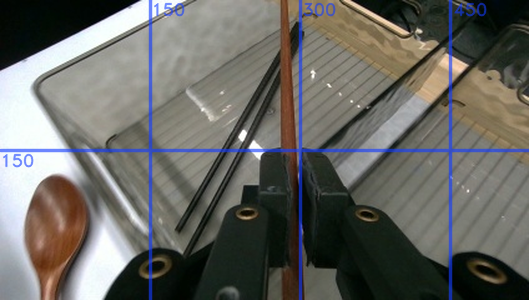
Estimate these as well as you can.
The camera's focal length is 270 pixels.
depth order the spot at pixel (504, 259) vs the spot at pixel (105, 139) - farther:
the spot at pixel (105, 139)
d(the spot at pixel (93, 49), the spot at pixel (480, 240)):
29 centimeters
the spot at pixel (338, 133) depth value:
14 centimeters
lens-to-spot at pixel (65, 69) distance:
17 centimeters
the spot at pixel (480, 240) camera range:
18 centimeters
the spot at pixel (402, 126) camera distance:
23 centimeters
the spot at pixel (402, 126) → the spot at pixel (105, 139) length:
25 centimeters
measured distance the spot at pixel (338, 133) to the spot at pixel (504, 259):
15 centimeters
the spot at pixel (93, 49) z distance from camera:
18 centimeters
